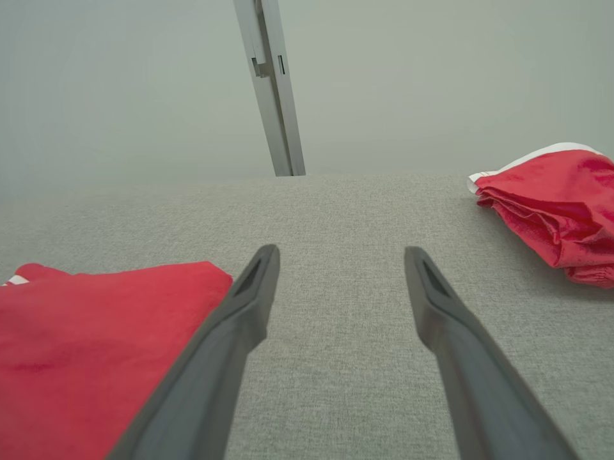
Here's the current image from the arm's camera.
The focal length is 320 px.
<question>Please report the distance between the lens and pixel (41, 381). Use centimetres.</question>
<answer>approx. 19 centimetres</answer>
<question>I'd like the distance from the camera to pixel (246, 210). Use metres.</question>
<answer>approx. 0.37 metres</answer>
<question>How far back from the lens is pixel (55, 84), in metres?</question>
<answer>approx. 0.75 metres</answer>
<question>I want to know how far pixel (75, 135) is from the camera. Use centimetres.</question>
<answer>approx. 81 centimetres</answer>
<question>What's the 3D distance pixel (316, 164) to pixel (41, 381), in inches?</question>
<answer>approx. 25 inches</answer>
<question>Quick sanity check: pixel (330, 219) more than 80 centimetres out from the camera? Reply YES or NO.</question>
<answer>NO</answer>
